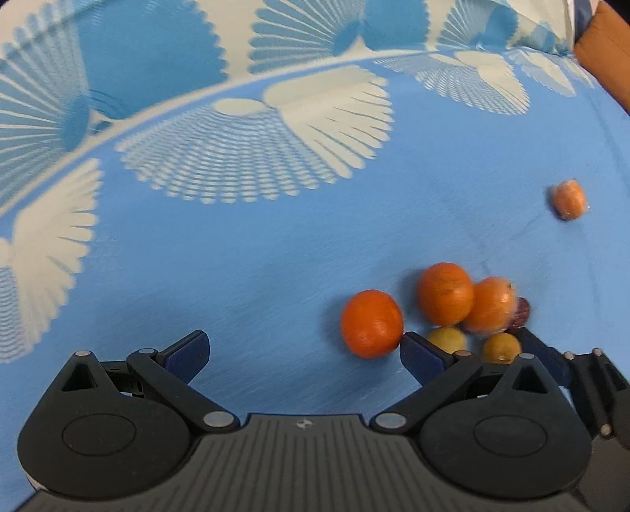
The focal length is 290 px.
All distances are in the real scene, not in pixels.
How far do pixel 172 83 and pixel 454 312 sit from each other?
289mm

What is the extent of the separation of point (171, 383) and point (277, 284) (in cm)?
10.7

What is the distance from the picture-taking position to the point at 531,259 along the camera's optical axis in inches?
7.23

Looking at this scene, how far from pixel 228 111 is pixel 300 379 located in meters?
0.23

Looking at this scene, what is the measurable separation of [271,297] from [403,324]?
8.1 cm

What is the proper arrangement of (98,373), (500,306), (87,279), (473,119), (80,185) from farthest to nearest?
(473,119)
(80,185)
(87,279)
(500,306)
(98,373)

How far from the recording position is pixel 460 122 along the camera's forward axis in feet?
0.80

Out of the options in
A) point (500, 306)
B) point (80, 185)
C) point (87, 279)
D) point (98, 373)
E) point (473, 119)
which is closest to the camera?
point (98, 373)

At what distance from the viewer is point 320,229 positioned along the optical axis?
0.19m

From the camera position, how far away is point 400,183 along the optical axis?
0.683 ft

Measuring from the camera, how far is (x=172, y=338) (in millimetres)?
161

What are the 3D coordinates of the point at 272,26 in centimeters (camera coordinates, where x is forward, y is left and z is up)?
(21.6, 3.3, 23.0)

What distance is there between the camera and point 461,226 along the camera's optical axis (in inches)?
7.64

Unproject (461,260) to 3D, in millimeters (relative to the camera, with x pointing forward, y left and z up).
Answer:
(183, -107, 2)

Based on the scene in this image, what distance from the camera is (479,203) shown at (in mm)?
203

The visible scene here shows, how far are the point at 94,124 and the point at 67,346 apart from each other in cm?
19.2

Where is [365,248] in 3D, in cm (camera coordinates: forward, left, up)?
(18.6, -3.8, 0.9)

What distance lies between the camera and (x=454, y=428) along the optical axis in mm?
52

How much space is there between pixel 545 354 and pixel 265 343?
17.4cm

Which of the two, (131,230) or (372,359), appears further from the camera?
(131,230)

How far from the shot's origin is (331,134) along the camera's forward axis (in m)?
0.23

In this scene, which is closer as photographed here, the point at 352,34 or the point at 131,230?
the point at 131,230

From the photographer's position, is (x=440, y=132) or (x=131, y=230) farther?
(x=440, y=132)
